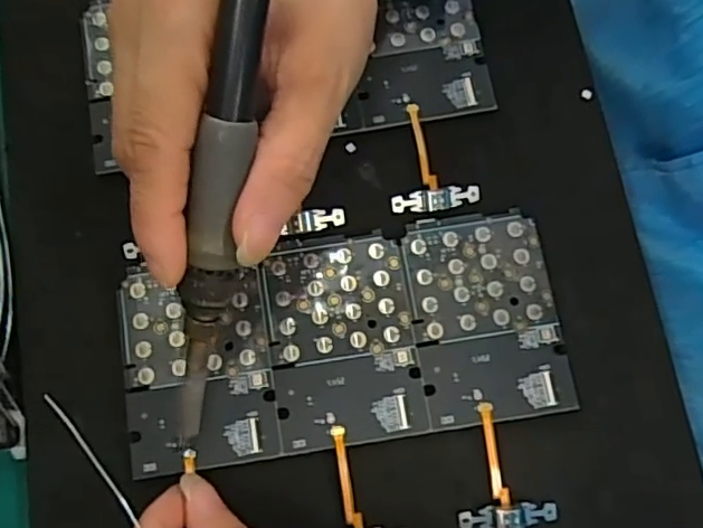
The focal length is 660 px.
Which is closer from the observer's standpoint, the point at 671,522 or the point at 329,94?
the point at 329,94

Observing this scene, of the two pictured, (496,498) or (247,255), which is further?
(496,498)

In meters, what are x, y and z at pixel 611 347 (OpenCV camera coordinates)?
(0.100, 0.032, 0.258)

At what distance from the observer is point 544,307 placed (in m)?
0.259

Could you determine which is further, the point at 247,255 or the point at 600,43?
the point at 600,43

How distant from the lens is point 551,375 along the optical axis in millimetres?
253

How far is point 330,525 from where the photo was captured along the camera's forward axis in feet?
0.788

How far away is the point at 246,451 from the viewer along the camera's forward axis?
241 mm

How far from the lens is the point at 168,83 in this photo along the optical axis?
172 mm

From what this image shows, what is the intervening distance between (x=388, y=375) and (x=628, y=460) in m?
0.094

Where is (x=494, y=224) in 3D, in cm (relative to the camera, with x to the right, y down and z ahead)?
(5.7, -1.6, 26.4)

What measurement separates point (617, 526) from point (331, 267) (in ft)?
0.464

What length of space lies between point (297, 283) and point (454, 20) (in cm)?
13.1

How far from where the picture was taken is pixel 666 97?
26.3 cm

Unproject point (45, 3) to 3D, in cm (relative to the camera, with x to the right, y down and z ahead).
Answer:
(-13.5, -11.5, 28.3)

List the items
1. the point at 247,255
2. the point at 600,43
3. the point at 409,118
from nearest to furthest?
the point at 247,255 → the point at 409,118 → the point at 600,43

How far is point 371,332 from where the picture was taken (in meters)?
0.253

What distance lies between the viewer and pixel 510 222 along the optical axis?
0.868 feet

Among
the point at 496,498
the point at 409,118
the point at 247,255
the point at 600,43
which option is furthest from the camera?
the point at 600,43

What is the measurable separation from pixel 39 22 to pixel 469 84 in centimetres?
19.0

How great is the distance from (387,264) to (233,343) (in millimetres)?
68

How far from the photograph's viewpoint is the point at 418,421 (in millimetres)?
248

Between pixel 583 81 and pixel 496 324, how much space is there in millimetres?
112
